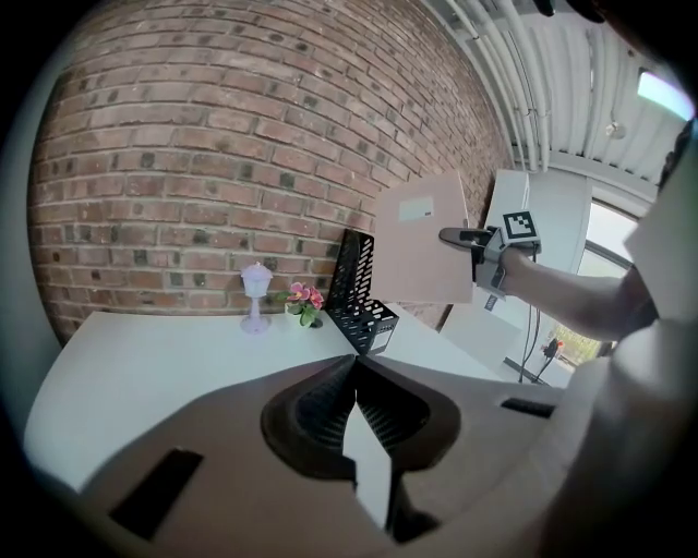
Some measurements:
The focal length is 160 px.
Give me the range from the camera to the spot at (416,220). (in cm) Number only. 37.1
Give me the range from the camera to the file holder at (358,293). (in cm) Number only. 48.7
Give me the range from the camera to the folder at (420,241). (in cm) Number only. 35.5
